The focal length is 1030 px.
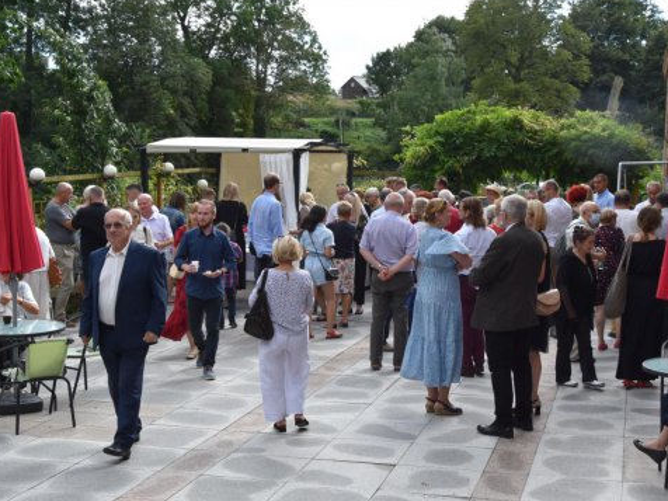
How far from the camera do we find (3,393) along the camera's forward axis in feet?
30.2

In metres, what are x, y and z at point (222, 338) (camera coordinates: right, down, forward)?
(-1.41, 1.11, 12.97)

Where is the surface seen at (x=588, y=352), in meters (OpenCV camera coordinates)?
(2.50, 1.01, 10.11)

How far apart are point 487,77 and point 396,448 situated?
5556cm

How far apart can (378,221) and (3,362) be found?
4038mm

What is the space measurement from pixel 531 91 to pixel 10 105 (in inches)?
1277

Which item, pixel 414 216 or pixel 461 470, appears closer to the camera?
pixel 461 470

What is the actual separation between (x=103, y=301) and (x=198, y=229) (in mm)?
3128

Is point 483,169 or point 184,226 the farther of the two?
point 483,169

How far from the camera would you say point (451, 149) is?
85.9 ft

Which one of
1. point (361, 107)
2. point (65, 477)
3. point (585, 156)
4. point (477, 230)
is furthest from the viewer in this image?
point (361, 107)

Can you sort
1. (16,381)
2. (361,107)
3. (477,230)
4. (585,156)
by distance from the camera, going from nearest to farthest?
1. (16,381)
2. (477,230)
3. (585,156)
4. (361,107)

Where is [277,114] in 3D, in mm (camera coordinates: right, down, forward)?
(-2913, -6976, 52848)

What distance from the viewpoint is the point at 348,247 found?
45.0 ft

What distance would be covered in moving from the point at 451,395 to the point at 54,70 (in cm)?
3096

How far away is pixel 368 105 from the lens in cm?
6717

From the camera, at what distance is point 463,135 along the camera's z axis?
2596 centimetres

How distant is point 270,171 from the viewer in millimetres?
18247

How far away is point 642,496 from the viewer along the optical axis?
22.5 ft

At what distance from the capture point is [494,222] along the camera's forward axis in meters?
11.0

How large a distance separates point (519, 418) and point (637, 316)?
2.02 m

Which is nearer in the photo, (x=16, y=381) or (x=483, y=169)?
(x=16, y=381)

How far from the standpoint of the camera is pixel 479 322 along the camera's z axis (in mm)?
8232
